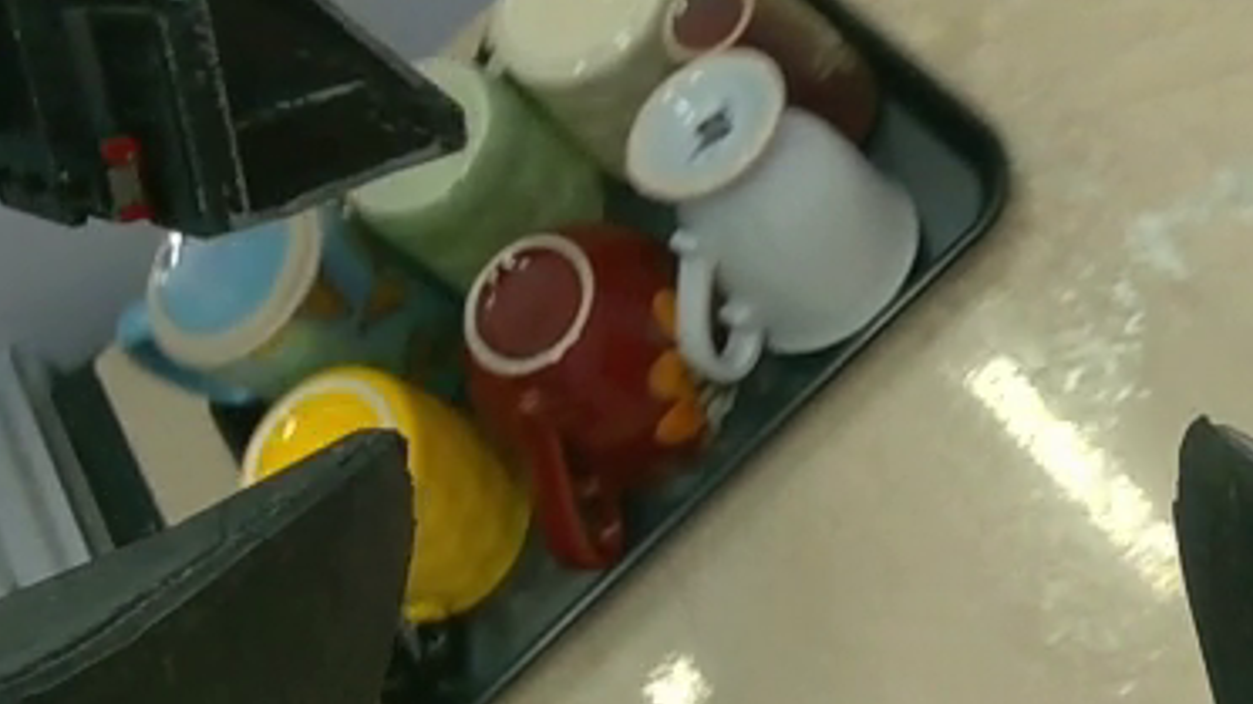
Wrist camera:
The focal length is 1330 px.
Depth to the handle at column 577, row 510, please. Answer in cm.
approx. 50.5 centimetres
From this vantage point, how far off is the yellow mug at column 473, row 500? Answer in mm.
approx. 523 millimetres
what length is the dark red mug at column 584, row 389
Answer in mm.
approx. 129 millimetres
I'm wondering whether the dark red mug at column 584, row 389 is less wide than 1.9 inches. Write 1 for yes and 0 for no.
0
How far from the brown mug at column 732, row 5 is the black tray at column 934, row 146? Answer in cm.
approx. 10.8 centimetres
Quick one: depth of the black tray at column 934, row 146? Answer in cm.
approx. 56.5 centimetres
